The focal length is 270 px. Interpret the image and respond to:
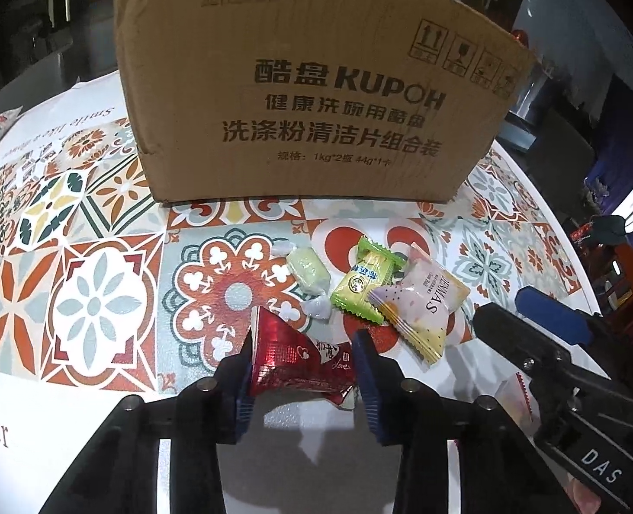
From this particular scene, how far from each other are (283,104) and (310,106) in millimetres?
13

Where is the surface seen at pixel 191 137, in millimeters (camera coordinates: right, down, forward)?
(-65, -63, 118)

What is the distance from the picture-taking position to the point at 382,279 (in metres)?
0.14

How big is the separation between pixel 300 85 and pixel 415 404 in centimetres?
13.6

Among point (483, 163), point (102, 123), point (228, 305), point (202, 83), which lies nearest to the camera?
point (202, 83)

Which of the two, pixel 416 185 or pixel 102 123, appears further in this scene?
pixel 102 123

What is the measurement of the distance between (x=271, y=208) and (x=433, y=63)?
133 millimetres

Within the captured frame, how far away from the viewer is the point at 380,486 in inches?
3.57

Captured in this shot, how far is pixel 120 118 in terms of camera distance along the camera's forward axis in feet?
0.72

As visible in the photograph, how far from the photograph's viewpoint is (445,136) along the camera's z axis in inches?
5.64

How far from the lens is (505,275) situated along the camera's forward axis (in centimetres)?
18.2

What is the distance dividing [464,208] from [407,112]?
0.13 meters

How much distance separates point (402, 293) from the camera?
0.415ft

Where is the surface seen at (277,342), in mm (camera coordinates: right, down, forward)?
(-14, 31, 92)

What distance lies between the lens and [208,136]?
0.12 m

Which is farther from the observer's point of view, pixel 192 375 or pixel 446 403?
pixel 192 375

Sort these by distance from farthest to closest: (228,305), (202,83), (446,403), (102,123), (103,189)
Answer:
(102,123)
(103,189)
(228,305)
(202,83)
(446,403)

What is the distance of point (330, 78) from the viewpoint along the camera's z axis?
0.347 feet

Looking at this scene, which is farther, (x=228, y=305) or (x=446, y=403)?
(x=228, y=305)

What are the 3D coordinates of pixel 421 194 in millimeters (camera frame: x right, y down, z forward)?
(82, -49, 193)

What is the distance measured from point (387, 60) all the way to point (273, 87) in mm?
57

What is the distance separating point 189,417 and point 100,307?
10.6cm

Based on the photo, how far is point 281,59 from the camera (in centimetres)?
9.3
